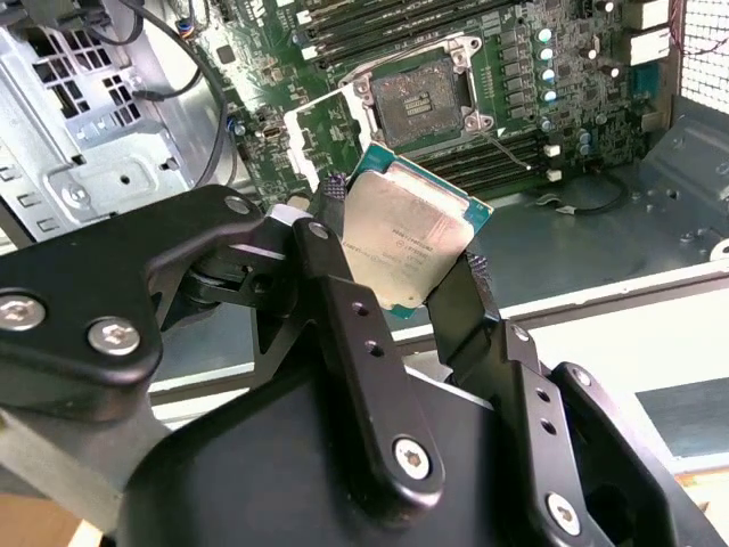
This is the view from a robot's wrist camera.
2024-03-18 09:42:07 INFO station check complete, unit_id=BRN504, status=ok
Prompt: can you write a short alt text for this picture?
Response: a black robot gripper holds a processor above an open computer case with a motherboard inside.

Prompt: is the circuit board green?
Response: yes, the board is green.

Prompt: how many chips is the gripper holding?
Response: just one

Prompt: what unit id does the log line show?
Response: the unit id in the log is BRN504.

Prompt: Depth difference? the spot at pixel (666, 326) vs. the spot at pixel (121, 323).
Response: 208 mm

